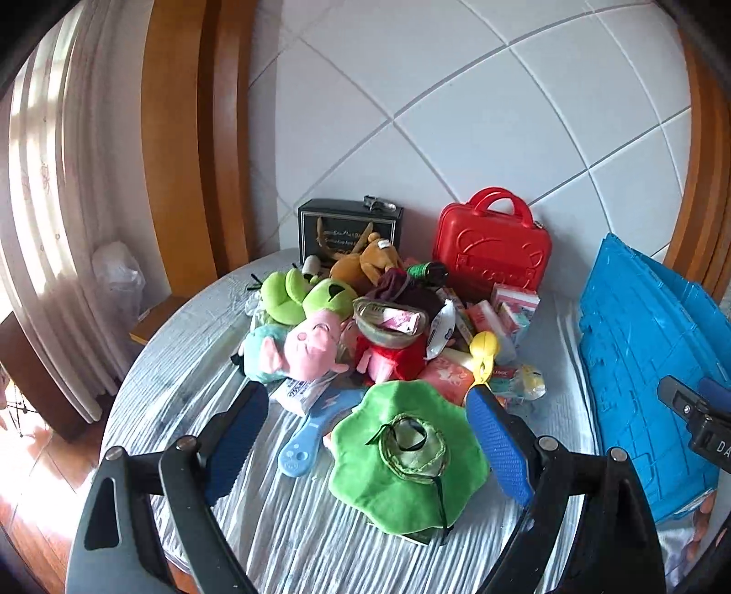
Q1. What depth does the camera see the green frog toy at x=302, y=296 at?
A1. Roughly 52.6 centimeters from the viewpoint.

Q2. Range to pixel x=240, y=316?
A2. About 58.5 centimeters.

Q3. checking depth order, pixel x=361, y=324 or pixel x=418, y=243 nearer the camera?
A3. Pixel x=361, y=324 is closer.

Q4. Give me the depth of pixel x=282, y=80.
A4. That's 59.0 centimeters.

